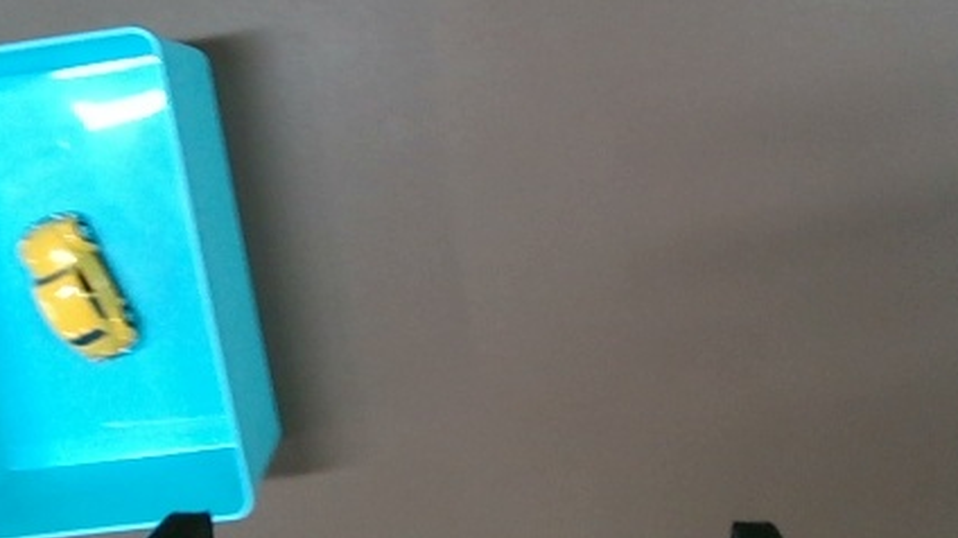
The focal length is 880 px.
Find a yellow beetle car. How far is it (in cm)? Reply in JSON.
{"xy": [82, 304], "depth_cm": 62.8}
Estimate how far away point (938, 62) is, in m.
0.618
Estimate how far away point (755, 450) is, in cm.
67.4
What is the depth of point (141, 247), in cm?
65.1
